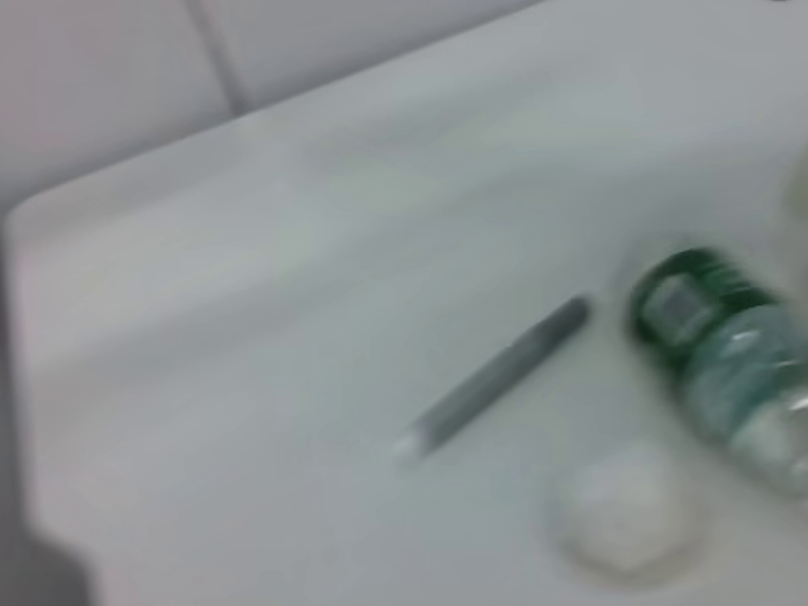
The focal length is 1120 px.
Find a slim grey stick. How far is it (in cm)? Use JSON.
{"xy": [477, 395], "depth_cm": 51.1}
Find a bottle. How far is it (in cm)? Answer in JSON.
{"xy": [764, 386], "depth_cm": 41.7}
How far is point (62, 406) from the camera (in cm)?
60.0
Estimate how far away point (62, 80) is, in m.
0.826
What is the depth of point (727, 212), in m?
0.608
